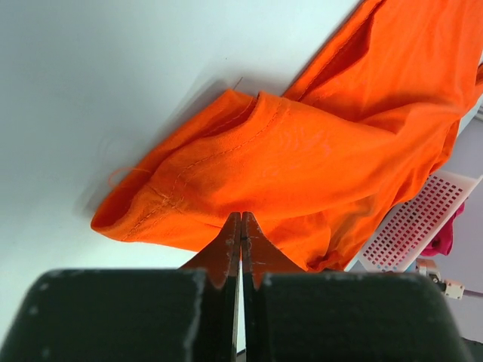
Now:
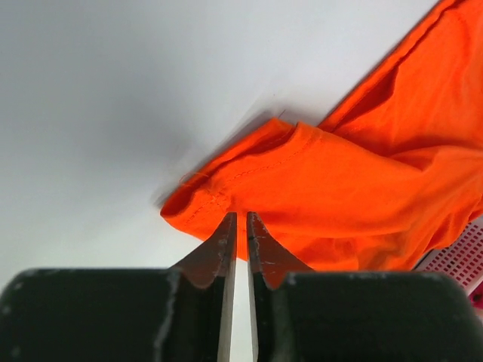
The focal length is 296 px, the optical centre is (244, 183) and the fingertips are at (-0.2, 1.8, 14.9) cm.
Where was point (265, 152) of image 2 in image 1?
[220, 135]
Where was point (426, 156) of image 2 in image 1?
[399, 117]
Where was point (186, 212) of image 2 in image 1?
[127, 219]
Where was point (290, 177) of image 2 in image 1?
[255, 160]
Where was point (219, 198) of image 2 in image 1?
[169, 196]
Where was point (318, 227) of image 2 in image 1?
[289, 207]
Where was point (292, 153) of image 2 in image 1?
[255, 132]
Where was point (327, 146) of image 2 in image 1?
[295, 119]
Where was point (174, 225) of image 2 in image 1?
[114, 237]
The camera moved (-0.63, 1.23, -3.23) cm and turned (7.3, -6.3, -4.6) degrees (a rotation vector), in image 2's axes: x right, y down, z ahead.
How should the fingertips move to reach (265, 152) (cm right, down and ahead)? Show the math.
In image 1: (220, 135)
Lens distortion: small
With the camera's turn undone = (220, 135) rotated by (-7.3, 6.3, 4.6) degrees = (255, 173)
Shift in y = 173 − 152 = 21 px
Pixels from centre = 173 − 183 = -10 px
Depth = (focal length × move down − pixels from centre × move ahead) ÷ shift = (296 × 1.23 − (-10) × (-3.23)) ÷ 21 = (364.08 − 32.3) ÷ 21 = 331.78 ÷ 21 = 15.8 cm
Right of the camera = (x − centre x) × depth ÷ focal length = (265 − 244) × 15.8 ÷ 296 = 1.1 cm
Down from the camera = (y − centre y) × depth ÷ focal length = (152 − 183) × 15.8 ÷ 296 = -1.7 cm
Offset = (right, down, depth) − fingertips = (1.1, -1.7, 15.8) − (-0.2, 1.8, 14.9) = (1.3, -3.5, 0.9) cm
Between the fingers? no
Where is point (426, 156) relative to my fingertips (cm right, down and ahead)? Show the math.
In image 1: (399, 117)
Lens distortion: small
With the camera's turn undone = (399, 117) rotated by (-7.3, 6.3, 4.6) degrees = (443, 167)
Shift in x = 443 − 426 = 17 px
Pixels from centre = 443 − 244 = 199 px
Depth = (focal length × move right − pixels from centre × move ahead) ÷ shift = (296 × (-0.63) − 199 × (-3.23)) ÷ 17 = (-186.48 − (-642.77)) ÷ 17 = 456.29 ÷ 17 = 26.8 cm
Right of the camera ≈ 16.7 cm
Down from the camera ≈ -2.5 cm
Offset = (right, down, depth) − fingertips = (16.7, -2.5, 26.8) − (-0.2, 1.8, 14.9) = (16.9, -4.3, 11.9) cm
Between the fingers? no
